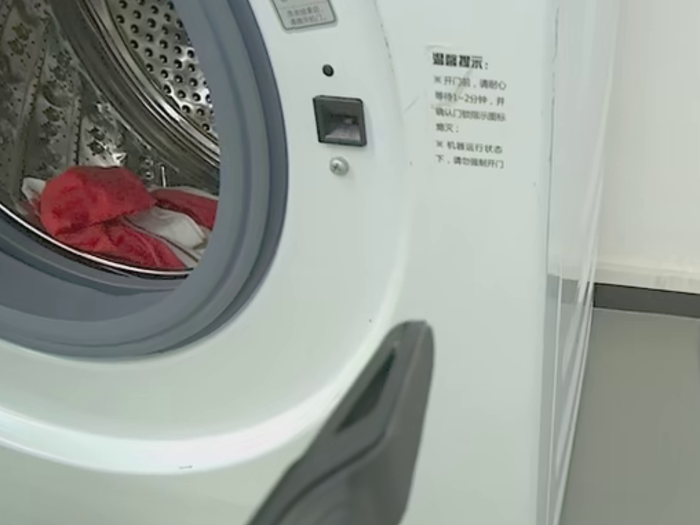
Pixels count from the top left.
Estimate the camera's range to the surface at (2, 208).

0.587 metres

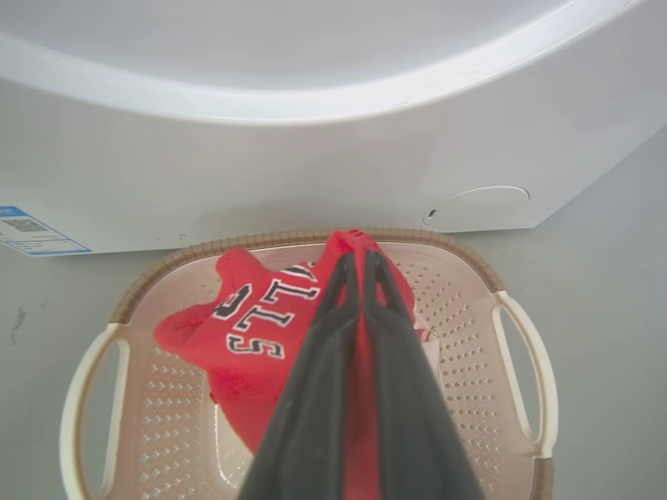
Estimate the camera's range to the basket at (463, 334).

0.316 metres

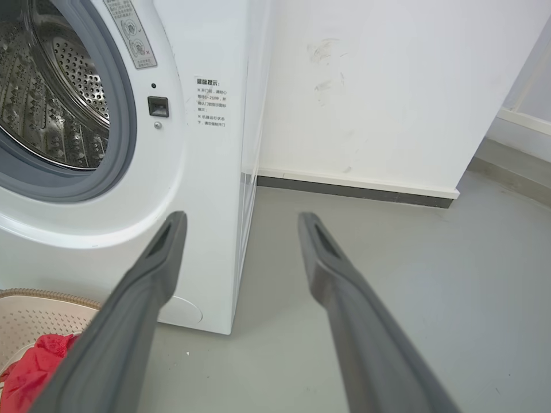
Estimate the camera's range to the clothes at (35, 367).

0.419 metres

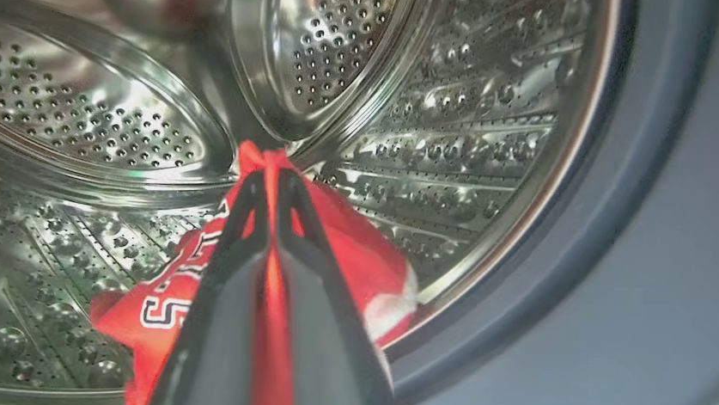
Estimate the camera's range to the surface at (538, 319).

0.200 metres

